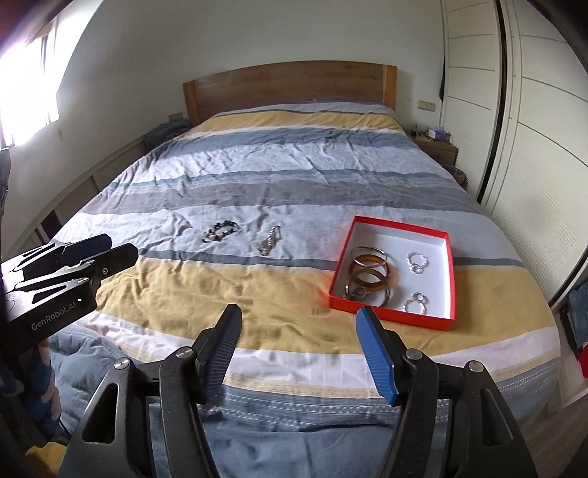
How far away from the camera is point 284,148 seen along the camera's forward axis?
95.6 cm

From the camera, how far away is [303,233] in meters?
0.48

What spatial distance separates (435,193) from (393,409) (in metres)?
0.62

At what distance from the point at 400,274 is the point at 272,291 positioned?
0.23m

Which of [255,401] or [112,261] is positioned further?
[255,401]

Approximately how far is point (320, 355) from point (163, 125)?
237.9cm

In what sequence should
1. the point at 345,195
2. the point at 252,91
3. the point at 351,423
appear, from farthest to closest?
1. the point at 252,91
2. the point at 345,195
3. the point at 351,423

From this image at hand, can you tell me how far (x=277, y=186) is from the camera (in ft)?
2.17

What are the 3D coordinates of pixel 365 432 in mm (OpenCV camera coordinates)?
(79, 218, 197)

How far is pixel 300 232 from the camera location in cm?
48.6

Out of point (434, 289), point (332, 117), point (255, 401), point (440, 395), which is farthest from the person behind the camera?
point (332, 117)

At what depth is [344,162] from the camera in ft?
2.60

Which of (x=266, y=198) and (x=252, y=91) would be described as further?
(x=252, y=91)

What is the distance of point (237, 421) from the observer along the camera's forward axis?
22.1 cm

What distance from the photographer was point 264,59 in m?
1.37

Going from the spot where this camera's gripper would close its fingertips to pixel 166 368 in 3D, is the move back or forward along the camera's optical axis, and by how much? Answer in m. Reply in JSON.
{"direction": "back", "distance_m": 0.066}

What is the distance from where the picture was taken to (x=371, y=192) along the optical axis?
60.4cm

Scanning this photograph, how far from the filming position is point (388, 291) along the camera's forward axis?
13.90 inches

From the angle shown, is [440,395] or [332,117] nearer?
[440,395]

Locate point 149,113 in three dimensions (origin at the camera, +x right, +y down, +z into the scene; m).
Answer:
(-1.491, -1.368, 1.584)

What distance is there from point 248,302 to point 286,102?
180.9cm

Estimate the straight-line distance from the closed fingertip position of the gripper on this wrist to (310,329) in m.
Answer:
0.21

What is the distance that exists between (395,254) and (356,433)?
330 millimetres

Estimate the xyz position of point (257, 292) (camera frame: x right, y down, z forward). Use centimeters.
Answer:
(-7.2, 7.2, 38.1)

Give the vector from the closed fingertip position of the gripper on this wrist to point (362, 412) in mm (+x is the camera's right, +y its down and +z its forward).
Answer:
(73, 153, 80)

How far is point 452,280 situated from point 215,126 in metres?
1.67

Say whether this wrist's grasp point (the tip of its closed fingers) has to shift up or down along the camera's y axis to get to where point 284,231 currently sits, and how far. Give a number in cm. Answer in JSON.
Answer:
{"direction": "up", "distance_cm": 7.8}
